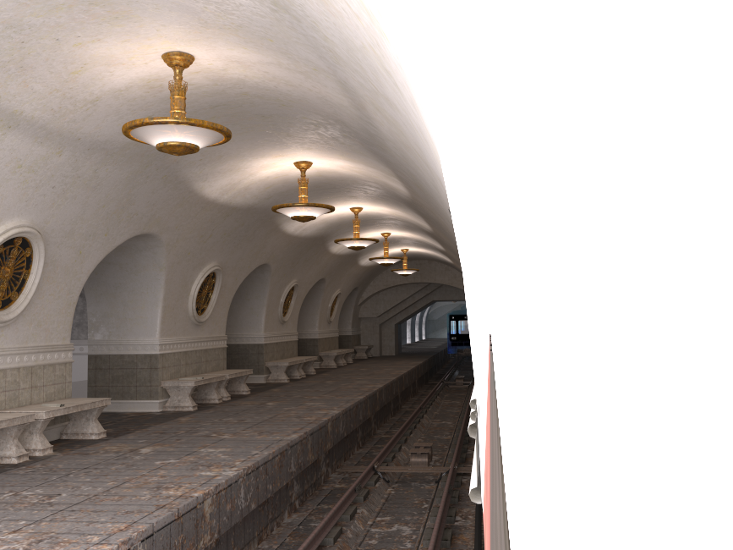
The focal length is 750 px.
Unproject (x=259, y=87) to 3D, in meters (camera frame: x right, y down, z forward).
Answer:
(-1.15, -2.01, 8.07)

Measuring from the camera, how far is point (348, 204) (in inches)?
638

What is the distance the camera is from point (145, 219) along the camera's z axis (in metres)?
11.1

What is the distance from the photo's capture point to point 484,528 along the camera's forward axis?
1947 mm

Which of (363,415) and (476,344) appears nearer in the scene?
(476,344)

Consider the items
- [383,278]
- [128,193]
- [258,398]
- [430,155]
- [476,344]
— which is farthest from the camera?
[383,278]

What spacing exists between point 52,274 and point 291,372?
11.0 m

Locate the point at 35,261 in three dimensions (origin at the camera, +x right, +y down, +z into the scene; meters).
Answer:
(-3.95, -0.16, 9.07)

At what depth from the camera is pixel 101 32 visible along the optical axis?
653cm

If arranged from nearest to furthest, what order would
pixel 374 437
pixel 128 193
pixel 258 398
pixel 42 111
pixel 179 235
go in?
pixel 42 111, pixel 128 193, pixel 179 235, pixel 258 398, pixel 374 437

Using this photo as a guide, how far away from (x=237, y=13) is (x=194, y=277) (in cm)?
863

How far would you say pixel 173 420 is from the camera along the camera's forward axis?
11635 mm

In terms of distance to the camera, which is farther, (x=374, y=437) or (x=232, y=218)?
(x=374, y=437)

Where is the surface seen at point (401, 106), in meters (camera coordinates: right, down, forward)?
(0.22, -1.05, 4.63)

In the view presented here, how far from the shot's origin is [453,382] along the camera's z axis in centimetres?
2936

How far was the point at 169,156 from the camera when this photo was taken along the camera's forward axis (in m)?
9.99

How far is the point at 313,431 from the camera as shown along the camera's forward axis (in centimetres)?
1049

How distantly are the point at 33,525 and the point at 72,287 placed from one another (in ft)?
16.6

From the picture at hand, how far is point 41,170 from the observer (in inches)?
328

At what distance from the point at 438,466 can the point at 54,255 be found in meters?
7.46

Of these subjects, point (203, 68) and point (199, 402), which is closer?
point (203, 68)

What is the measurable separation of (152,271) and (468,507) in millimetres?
6467

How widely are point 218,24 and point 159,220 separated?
18.6ft
